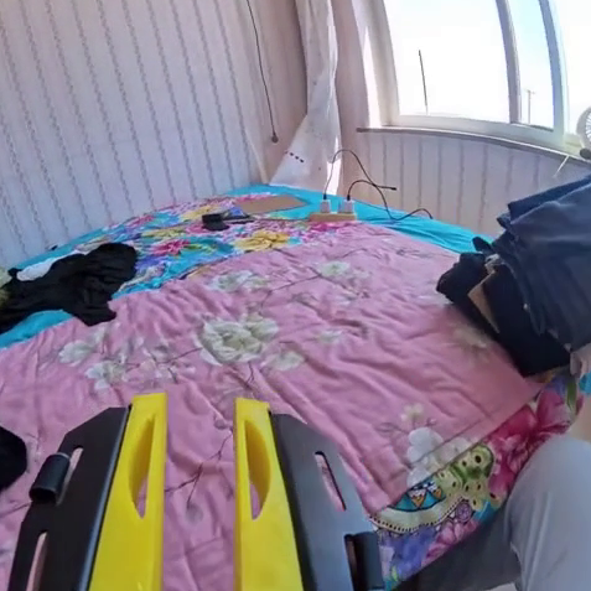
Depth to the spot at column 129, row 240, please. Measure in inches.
Maybe 55.7 in.

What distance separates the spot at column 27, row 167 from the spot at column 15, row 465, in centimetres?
Somewhere around 178.8 cm.

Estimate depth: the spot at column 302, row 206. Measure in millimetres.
The depth is 1639 mm.

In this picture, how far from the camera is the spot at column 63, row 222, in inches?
Approximately 65.6 in.

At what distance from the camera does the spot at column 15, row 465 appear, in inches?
It's about 13.2 in away.

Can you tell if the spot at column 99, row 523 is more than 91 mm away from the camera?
no

